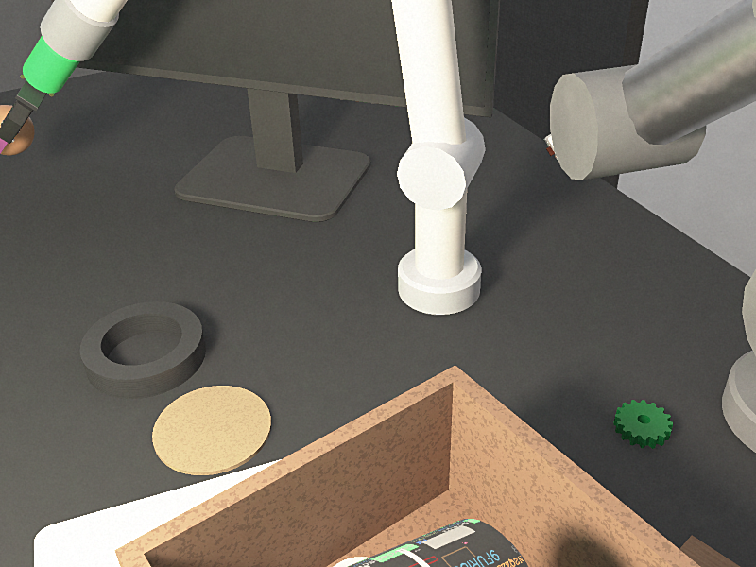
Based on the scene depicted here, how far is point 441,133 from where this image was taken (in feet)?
2.414

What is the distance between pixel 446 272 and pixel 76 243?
0.445 meters

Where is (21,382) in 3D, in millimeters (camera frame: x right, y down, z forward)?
(-336, 93, 775)

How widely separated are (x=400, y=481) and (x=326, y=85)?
1.724 ft

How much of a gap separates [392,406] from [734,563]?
0.863 feet

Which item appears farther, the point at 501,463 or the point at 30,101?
the point at 30,101

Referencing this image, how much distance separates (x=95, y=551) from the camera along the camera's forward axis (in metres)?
0.621

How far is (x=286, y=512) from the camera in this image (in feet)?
1.776

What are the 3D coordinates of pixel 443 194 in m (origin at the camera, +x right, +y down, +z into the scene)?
(0.060, -0.082, 0.756)

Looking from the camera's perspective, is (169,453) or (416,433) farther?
(169,453)

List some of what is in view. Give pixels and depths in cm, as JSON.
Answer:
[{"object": "coaster", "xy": [212, 430], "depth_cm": 71.4}]

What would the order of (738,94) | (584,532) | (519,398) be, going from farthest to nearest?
(519,398), (738,94), (584,532)

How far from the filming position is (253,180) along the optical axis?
3.454 ft

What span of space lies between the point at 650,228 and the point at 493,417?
491 millimetres

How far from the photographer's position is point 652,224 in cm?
96.5

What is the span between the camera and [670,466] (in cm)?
67.4

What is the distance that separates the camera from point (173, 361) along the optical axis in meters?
0.757

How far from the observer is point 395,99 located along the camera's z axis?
946 mm
